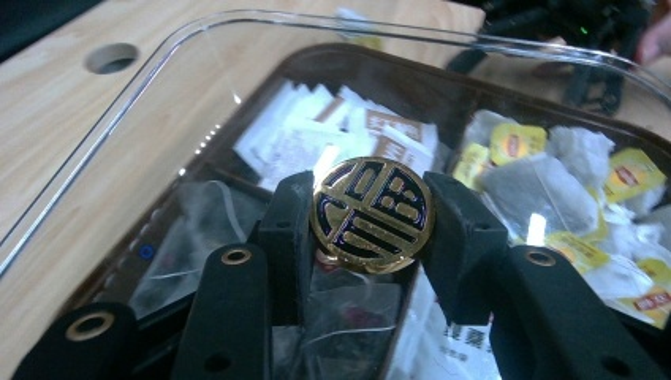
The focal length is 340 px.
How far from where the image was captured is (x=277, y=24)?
1.186ft

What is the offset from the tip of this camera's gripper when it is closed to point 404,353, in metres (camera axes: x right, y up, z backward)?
(0.021, -0.066, -0.041)

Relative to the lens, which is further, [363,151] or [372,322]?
[363,151]

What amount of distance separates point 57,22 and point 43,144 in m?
0.184

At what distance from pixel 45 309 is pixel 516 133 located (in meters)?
0.302

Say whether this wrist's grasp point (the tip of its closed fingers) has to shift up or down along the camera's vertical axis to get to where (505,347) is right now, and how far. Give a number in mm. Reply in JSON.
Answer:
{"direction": "down", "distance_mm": 23}

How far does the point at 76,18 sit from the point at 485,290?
48.5cm

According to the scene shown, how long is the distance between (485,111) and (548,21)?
4.62 inches

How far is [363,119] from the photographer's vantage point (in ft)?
0.787

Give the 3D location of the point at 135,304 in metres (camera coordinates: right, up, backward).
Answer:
(-0.092, -0.053, -0.157)

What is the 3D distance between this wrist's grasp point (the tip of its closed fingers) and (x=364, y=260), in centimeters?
3.8

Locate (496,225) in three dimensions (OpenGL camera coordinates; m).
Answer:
(0.034, -0.007, -0.072)

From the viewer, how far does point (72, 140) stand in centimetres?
27.2

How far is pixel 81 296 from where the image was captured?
14.2 cm

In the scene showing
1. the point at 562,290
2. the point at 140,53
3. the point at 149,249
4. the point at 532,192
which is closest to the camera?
the point at 562,290

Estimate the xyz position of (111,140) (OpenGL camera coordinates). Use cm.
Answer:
(-17.9, 4.0, -27.3)

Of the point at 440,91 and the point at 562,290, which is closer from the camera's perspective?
the point at 562,290

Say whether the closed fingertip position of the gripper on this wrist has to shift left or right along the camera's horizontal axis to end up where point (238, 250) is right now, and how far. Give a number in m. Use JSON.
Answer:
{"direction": "left", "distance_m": 0.030}

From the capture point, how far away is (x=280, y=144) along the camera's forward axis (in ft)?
0.735

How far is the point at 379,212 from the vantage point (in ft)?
0.271

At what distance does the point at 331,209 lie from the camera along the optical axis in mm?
84

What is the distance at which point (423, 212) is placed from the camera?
0.083 meters

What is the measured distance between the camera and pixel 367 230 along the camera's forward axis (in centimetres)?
8.0

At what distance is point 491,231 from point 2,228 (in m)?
0.300

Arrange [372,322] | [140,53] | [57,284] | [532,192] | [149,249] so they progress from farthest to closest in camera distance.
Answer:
[140,53] > [57,284] > [532,192] > [149,249] > [372,322]

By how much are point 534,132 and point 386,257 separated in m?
0.182

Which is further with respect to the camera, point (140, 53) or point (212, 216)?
point (140, 53)
